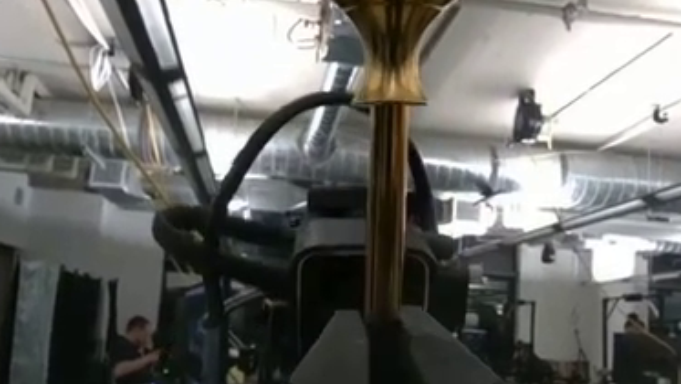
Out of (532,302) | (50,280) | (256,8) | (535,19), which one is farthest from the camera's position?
(532,302)

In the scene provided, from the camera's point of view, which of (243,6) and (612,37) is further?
(612,37)

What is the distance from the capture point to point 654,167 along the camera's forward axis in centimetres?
499.3

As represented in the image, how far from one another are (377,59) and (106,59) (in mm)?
4333

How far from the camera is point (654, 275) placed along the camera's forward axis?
551.8 centimetres

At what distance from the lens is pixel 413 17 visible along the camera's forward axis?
0.093 meters

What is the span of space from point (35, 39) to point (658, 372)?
5.031 m

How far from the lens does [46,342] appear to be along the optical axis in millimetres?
5016

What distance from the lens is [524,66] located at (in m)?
4.037

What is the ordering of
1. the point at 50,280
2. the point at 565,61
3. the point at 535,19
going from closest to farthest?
the point at 535,19, the point at 565,61, the point at 50,280

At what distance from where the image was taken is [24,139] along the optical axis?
16.441 ft

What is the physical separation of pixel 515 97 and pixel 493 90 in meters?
0.187

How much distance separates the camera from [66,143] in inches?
199.36

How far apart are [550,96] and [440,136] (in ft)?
3.272

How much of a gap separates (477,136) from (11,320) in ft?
14.203

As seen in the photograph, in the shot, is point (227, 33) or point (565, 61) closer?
point (227, 33)

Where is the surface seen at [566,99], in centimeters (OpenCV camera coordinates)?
(163.1, -65.9, 439.7)

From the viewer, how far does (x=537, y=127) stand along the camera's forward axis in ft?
15.111

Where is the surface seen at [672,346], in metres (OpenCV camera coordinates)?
(2.495, 1.164, 4.458)

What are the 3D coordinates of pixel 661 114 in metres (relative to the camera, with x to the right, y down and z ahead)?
(2.306, -0.550, 4.382)

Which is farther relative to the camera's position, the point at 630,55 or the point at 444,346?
the point at 630,55

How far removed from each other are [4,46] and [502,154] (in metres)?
3.921

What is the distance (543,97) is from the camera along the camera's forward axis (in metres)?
4.398
